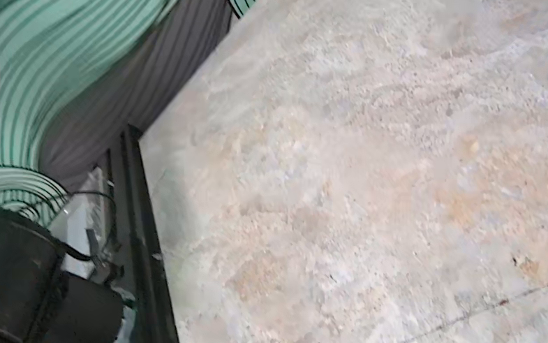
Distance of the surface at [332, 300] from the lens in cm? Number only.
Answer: 27.8
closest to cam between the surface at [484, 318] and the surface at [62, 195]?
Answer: surface at [484, 318]
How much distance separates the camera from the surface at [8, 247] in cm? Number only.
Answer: 32.8
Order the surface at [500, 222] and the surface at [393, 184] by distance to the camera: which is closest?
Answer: surface at [500, 222]
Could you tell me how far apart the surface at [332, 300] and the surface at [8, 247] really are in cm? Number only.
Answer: 21.8
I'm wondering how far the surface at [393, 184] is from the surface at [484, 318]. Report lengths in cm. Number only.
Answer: 10.2
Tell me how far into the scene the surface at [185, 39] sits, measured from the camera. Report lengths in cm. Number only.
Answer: 63.7
